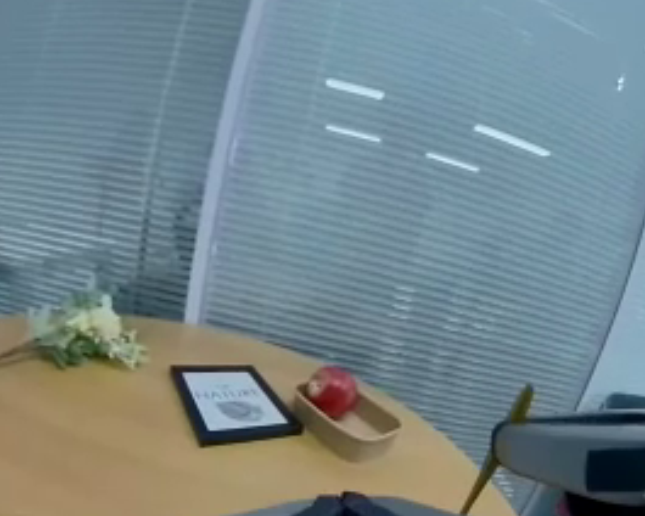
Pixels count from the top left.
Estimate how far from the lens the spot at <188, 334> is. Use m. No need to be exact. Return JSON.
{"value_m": 0.73}
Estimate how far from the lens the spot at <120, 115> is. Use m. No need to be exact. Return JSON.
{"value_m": 0.78}
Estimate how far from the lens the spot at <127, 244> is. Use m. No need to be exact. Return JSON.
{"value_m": 0.82}
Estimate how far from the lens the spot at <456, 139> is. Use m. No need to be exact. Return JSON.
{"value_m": 0.79}
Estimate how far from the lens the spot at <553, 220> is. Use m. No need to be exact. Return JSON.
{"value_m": 0.81}
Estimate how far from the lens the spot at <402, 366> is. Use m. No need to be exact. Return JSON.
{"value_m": 0.85}
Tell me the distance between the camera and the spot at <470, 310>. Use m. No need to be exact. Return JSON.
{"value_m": 0.83}
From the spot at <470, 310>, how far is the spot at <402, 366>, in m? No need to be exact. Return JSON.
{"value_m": 0.21}
